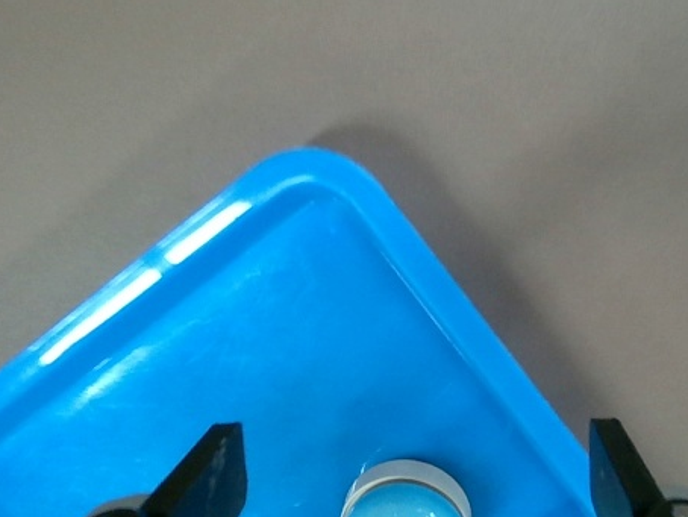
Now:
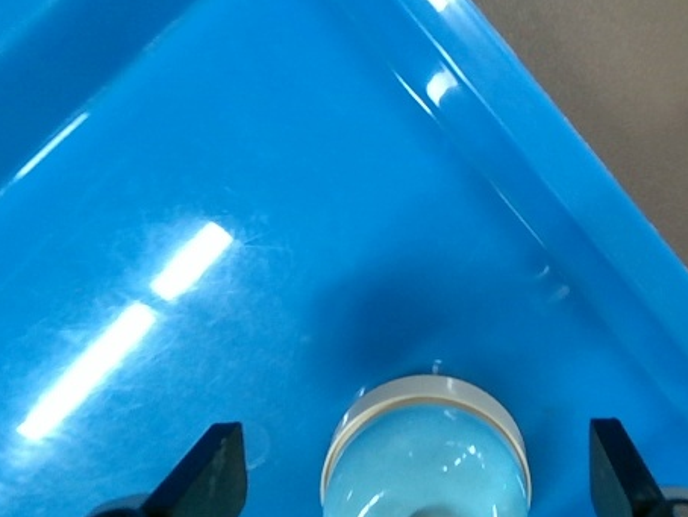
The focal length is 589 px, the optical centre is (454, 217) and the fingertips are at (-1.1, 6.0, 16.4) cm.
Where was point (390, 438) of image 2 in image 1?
[383, 503]
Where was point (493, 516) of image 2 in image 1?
out of view
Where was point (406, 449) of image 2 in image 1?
[392, 511]
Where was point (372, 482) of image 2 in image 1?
out of view
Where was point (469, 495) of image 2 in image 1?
out of view
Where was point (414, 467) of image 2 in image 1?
out of view
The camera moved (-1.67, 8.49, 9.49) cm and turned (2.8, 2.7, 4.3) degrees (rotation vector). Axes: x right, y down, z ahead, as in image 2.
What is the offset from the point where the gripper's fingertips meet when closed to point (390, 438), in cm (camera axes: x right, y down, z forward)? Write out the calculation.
Same point in image 1: (383, 503)
Lens distortion: small
With the camera's turn undone = (383, 503) rotated by (-2.8, -2.7, -4.3) degrees = (376, 547)
Disparity in y = 547 − 438 = 109 px
Pixels from centre = 547 − 217 = 330 px
Depth = (focal length × move down − pixels from centre × move ahead) ÷ disparity = (589 × 8.49 − 330 × 9.49) ÷ 109 = (5000.61 − 3131.7) ÷ 109 = 1868.91 ÷ 109 = 17.1 cm
Right of the camera = (x − centre x) × depth ÷ focal length = (390 − 454) × 17.1 ÷ 589 = -1.9 cm
Down from the camera = (y − centre y) × depth ÷ focal length = (438 − 217) × 17.1 ÷ 589 = 6.4 cm
From the fingertips = (right, down, depth) − fingertips = (-1.9, 6.4, 17.1) − (-1.1, 6.0, 16.4) = (-0.8, 0.4, 0.7) cm
Between the fingers? maybe
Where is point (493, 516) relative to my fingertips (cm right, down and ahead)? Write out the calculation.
Same point in image 1: out of view, so can't triangulate
Depth ≈ 15.9 cm
Right of the camera = (x − centre x) × depth ÷ focal length = (493 − 454) × 15.9 ÷ 589 = 1.1 cm
Down from the camera = (y − centre y) × depth ÷ focal length = (516 − 217) × 15.9 ÷ 589 = 8.1 cm
From the fingertips = (right, down, depth) − fingertips = (1.1, 8.1, 15.9) − (-1.1, 6.0, 16.4) = (2.2, 2.1, -0.5) cm
Between the fingers? no
